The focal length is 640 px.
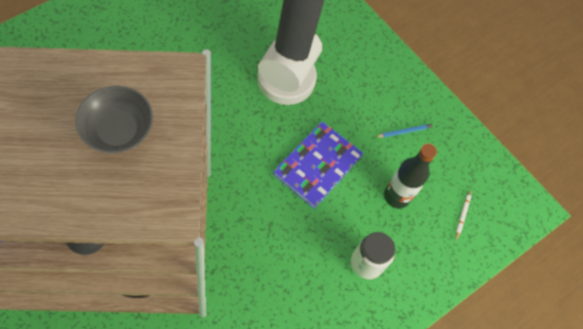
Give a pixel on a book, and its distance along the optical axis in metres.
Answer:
[318, 164], 1.428 metres

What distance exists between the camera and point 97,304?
124.4 cm

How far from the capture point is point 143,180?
0.880 m

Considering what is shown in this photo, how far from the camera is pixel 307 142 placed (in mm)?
1448

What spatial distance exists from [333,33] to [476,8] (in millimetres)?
1341

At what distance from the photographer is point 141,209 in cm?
86.2

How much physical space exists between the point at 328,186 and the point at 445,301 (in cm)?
33.3

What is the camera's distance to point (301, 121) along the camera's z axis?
4.878 feet

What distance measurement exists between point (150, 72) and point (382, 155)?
679mm

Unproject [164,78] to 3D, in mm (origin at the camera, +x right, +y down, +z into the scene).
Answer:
(-193, -130, 952)

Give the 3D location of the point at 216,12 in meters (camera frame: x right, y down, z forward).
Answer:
(-0.190, -0.386, 1.591)

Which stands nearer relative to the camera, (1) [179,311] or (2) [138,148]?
(2) [138,148]

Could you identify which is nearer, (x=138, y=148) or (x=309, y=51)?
(x=138, y=148)

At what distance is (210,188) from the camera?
4.563ft

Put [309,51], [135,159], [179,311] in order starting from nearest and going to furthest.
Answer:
[135,159], [179,311], [309,51]

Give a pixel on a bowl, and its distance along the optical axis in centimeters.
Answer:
[114,119], 91.0 centimeters

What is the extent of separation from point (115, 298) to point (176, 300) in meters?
0.122

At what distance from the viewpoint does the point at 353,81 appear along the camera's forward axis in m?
1.549

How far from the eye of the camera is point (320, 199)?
1.394m
